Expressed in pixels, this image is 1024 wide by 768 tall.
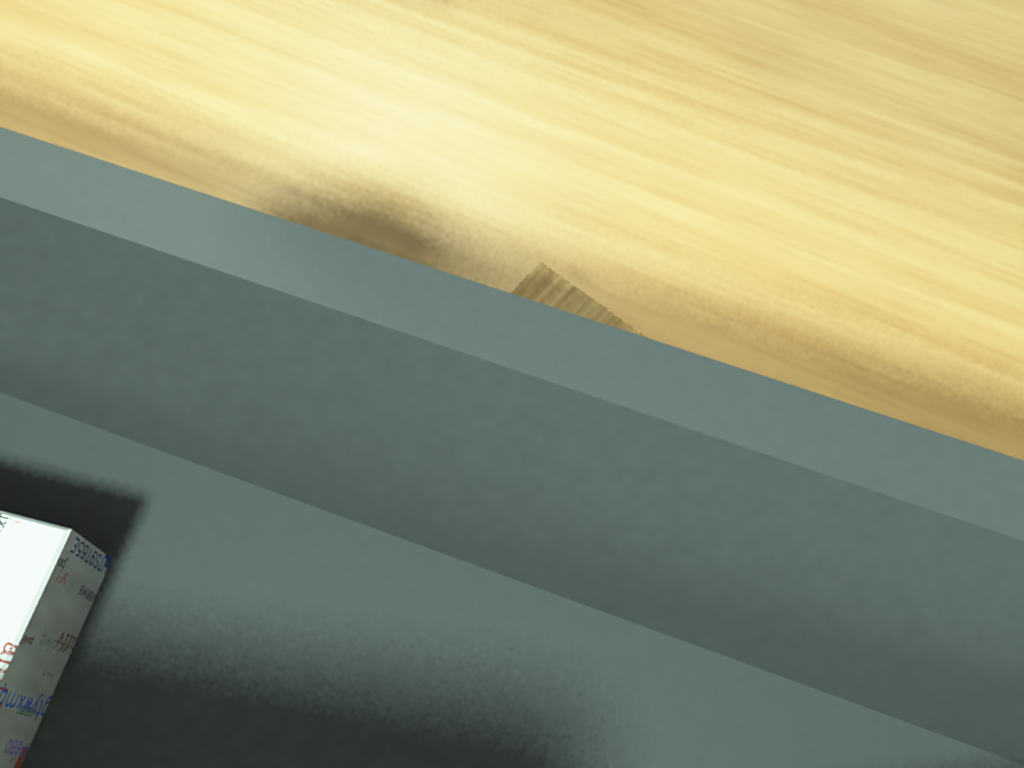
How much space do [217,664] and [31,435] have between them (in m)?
0.08

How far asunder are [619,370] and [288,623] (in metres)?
0.14

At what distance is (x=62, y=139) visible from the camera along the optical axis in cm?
29.4

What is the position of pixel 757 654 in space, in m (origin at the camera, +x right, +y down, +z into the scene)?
(0.057, 0.062, 0.218)

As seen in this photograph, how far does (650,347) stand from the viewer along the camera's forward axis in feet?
0.44

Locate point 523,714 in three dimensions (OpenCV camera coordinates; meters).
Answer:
(0.003, 0.078, 0.223)

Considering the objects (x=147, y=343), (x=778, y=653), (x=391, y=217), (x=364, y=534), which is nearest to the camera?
(x=147, y=343)

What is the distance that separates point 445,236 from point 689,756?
15.7cm

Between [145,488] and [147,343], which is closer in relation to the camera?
[147,343]

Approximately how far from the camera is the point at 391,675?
0.742ft

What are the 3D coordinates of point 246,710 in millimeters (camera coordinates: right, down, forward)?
(-62, 77, 222)

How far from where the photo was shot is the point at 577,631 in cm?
23.2

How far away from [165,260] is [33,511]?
0.435 ft

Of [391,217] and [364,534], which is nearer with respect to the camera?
[364,534]

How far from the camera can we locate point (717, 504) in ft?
0.49

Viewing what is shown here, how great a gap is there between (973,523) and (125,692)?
0.619 feet

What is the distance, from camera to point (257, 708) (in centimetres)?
22.2

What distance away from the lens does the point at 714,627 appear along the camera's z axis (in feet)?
0.69

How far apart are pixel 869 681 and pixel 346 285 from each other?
14.6cm

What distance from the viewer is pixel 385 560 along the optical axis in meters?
0.24

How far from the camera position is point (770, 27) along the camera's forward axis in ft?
1.06

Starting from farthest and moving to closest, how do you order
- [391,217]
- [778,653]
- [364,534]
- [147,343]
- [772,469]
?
1. [391,217]
2. [364,534]
3. [778,653]
4. [147,343]
5. [772,469]

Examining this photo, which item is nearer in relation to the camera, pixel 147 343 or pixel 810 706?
pixel 147 343
